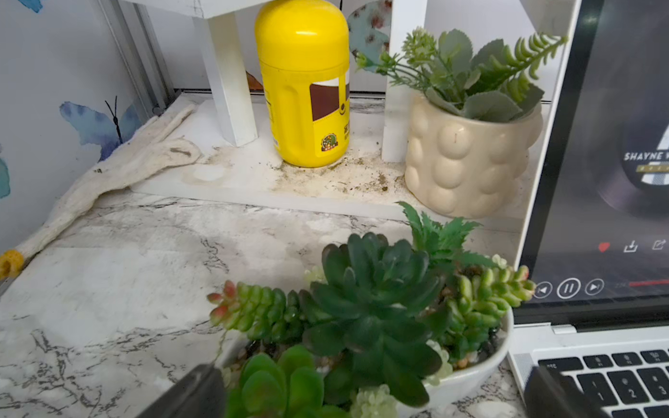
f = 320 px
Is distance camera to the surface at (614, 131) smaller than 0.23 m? Yes.
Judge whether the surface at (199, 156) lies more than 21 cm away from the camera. Yes.
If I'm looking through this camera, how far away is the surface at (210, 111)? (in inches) 15.7 in.
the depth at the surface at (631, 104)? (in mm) 134 mm.
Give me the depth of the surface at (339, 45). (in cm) 24.9 cm.
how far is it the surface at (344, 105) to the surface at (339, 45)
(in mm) 50 mm.
